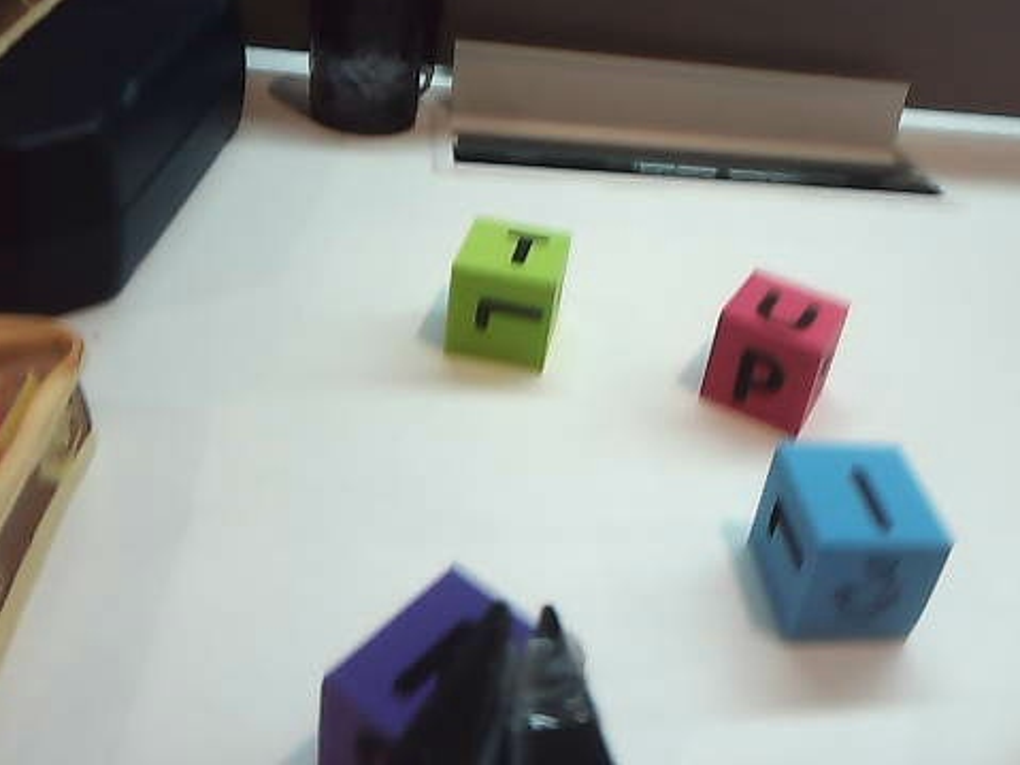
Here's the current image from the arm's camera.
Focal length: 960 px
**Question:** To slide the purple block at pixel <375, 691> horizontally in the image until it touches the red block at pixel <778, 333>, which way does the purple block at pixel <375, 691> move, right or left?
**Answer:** right

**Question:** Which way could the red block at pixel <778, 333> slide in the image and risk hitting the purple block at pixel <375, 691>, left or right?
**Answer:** left

